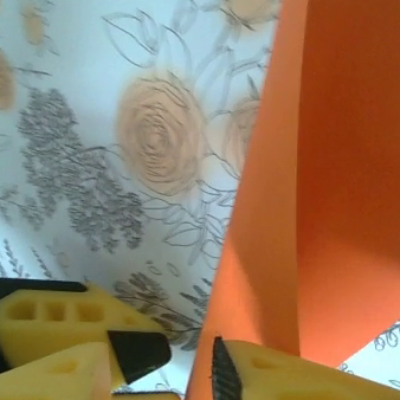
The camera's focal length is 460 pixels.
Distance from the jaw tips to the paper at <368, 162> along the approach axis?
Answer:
1in.
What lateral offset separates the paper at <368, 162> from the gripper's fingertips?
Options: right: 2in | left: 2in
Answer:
right: 2in
